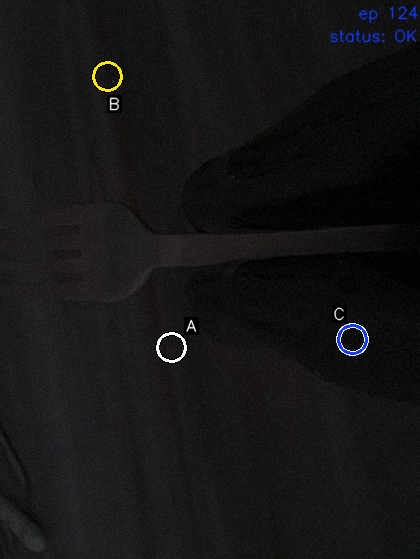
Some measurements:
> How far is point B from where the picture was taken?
about 8.7 inches
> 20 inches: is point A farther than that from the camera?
no
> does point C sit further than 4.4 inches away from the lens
no
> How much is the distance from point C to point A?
about 5.9 inches
